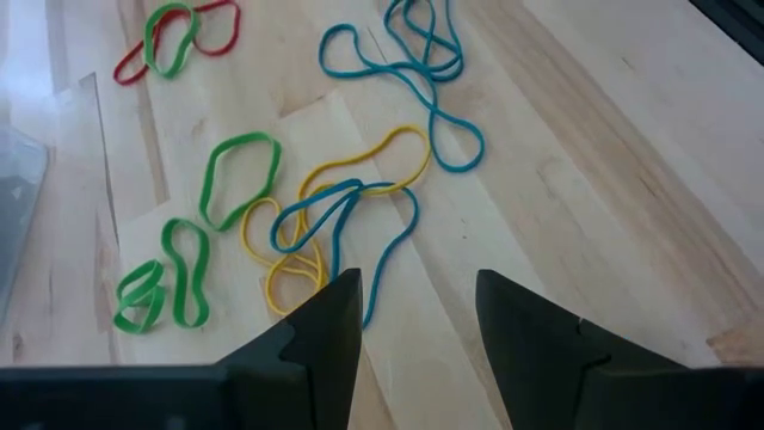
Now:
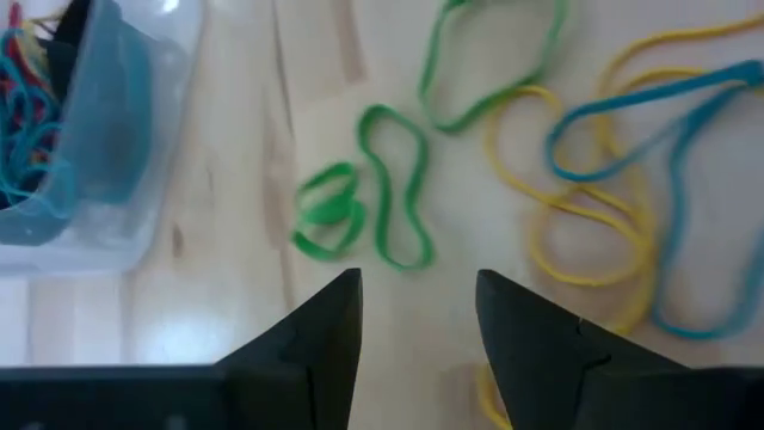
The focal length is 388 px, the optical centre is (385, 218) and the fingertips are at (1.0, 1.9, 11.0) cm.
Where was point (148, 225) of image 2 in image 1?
out of view
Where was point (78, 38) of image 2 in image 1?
out of view
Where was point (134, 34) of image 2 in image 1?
out of view
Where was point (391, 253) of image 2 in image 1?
[185, 318]
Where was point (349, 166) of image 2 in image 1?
[156, 262]
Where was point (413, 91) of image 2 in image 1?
[199, 205]
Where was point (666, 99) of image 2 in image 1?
[325, 199]
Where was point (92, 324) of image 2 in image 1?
out of view
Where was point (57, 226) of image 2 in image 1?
out of view
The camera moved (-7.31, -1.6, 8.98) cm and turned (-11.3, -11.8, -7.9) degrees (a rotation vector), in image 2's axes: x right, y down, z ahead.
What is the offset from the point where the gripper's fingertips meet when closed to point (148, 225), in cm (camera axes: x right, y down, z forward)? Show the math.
Same point in image 1: out of view, so can't triangulate
Depth ≈ 22.3 cm
Right of the camera ≈ -13.8 cm
Down from the camera ≈ 0.4 cm
Offset = (right, down, depth) − fingertips = (-13.8, 0.4, 22.3) − (1.0, 1.9, 11.0) = (-14.8, -1.5, 11.3) cm
Between the fingers? no
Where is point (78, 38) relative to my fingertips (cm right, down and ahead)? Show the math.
Same point in image 1: out of view, so can't triangulate
Depth ≈ 22.4 cm
Right of the camera ≈ -18.0 cm
Down from the camera ≈ -10.5 cm
Offset = (right, down, depth) − fingertips = (-18.0, -10.5, 22.4) − (1.0, 1.9, 11.0) = (-19.0, -12.4, 11.4) cm
Between the fingers? no
